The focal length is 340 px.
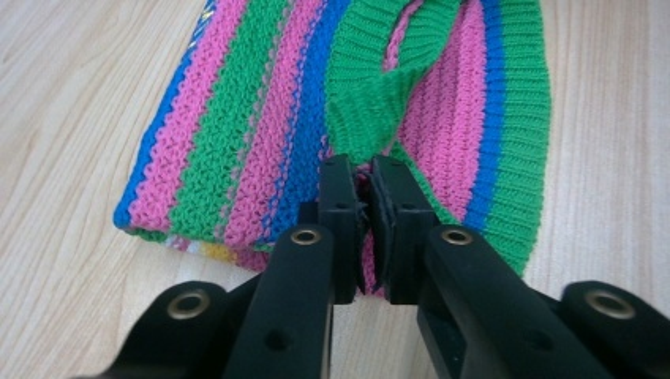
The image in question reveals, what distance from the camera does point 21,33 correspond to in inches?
8.68

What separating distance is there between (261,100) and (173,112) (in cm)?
3.0

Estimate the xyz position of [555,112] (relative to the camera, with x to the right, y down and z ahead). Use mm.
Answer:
(83, -29, 129)

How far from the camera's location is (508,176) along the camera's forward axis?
0.110 metres

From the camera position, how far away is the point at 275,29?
0.135 metres

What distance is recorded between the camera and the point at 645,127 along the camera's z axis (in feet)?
0.405

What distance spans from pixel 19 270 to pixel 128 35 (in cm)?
13.7

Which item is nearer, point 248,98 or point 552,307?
point 552,307

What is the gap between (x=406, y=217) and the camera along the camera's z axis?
7.6 cm

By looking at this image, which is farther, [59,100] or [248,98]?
[59,100]

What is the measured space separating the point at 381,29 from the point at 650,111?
104mm

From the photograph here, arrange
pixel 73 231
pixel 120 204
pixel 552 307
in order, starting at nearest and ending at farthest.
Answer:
pixel 552 307 < pixel 120 204 < pixel 73 231

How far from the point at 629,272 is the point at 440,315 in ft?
0.252

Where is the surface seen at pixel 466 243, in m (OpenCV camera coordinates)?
(0.027, 0.011, 0.070)

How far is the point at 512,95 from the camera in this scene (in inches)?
4.88

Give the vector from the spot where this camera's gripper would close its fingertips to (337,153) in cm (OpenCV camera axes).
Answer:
(-0.9, -1.4, 0.1)

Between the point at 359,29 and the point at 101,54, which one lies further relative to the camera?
the point at 101,54

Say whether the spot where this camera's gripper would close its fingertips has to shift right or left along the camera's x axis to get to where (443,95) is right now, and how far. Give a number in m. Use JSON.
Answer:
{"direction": "right", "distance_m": 0.033}

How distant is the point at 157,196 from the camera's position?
10.4 centimetres

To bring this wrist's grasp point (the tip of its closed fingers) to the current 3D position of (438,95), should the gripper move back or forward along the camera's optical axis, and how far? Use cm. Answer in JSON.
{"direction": "forward", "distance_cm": 2.3}

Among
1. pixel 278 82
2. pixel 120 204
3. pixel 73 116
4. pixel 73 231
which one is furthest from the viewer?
pixel 73 116

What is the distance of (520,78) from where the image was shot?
0.127m

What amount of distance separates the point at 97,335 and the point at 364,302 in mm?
102

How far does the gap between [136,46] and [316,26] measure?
119mm

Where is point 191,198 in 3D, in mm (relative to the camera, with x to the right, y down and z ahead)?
(-44, 3, 105)

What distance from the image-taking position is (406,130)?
12.7 centimetres

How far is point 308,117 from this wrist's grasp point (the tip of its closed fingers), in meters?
0.036
